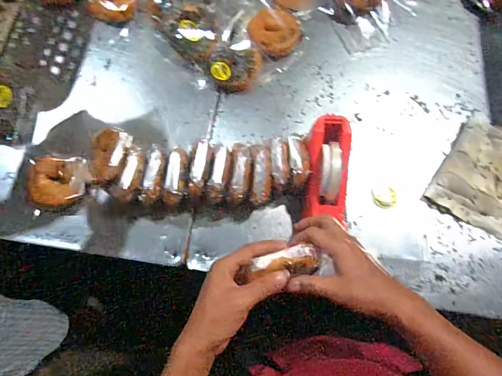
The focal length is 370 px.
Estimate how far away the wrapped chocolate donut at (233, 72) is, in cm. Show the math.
Edge pixels: (205, 67), (260, 67)
True size ≈ 10.9 cm
Apparent size = 260 - 205 = 55 px
Distance = focal length × true size / apparent size = 370 × 10.9 / 55 = 73.3 cm
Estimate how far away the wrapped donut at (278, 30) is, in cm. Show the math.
Edge pixels: (256, 13), (294, 51)
True size ≈ 10.5 cm
Apparent size = √((294 - 256)² + (51 - 13)²) = 54 px
Distance = focal length × true size / apparent size = 370 × 10.5 / 54 = 71.9 cm
